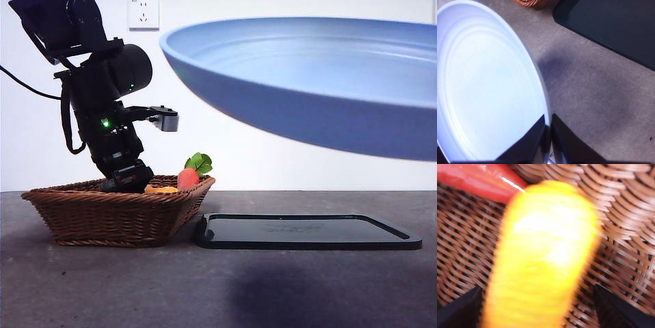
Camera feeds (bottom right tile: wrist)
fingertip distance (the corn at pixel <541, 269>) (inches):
1.5
